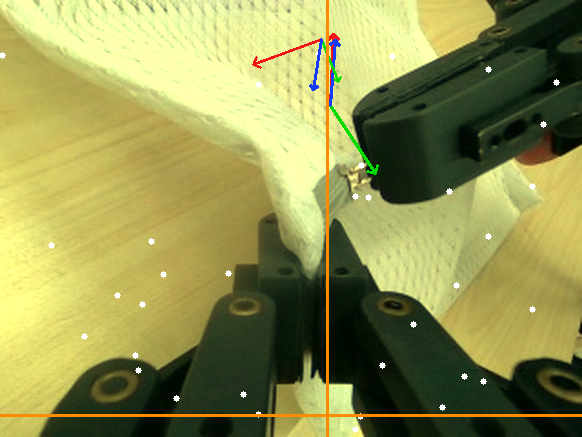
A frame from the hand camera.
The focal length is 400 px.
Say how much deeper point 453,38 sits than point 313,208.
26.3 centimetres.
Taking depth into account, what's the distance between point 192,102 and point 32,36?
4.4 centimetres.
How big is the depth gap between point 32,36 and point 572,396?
3.7 centimetres.
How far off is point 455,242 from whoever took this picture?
21.3 centimetres.
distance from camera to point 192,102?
9.3 centimetres.
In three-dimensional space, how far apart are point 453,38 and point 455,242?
22.6 centimetres.
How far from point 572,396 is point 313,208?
5.4 centimetres.
